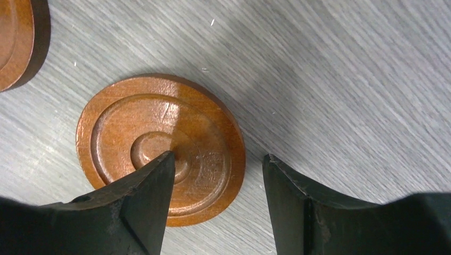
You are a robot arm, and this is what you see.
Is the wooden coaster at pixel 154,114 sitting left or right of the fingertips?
left

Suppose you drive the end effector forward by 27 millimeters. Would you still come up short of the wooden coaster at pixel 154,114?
no

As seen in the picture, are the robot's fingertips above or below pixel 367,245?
above

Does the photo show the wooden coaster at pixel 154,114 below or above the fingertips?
above

